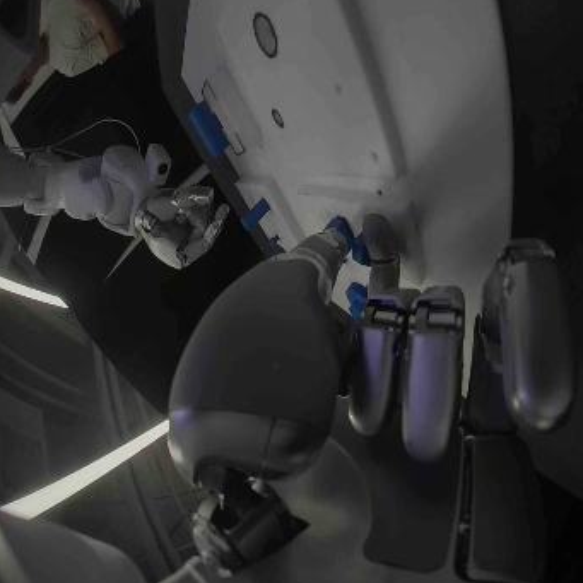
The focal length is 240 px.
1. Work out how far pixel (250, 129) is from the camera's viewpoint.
20.4 centimeters.
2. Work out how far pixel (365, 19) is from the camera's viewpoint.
6.4 centimeters.
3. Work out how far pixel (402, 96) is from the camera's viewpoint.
7.6 centimeters.
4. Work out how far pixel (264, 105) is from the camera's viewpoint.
15.3 centimeters.
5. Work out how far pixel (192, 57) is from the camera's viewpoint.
22.3 centimeters.
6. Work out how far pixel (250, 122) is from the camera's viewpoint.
20.1 centimeters.
